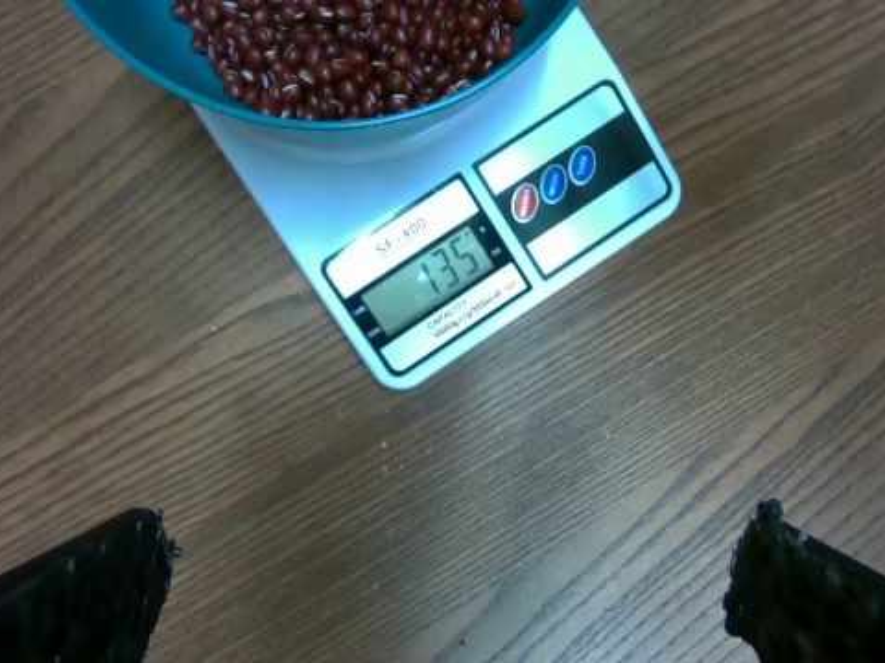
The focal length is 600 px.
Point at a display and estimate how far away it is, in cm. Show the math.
Pixel: (436, 275)
Edges: (373, 315), (481, 246)
Span in pixels = √((481 - 373)² + (315 - 246)²) = 128 px
Real span ≈ 5.3 cm
Distance = focal length · real span / span in pixels = 600 · 5.3 / 128 = 24.8 cm
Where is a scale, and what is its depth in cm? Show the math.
Pixel: (441, 227)
Edges: (293, 255), (605, 50)
Span in pixels = √((605 - 293)² + (255 - 50)²) = 373 px
Real span ≈ 15.3 cm
Distance = focal length · real span / span in pixels = 600 · 15.3 / 373 = 24.6 cm
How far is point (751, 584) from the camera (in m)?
0.094
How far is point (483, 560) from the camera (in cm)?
26.5
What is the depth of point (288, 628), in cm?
26.0
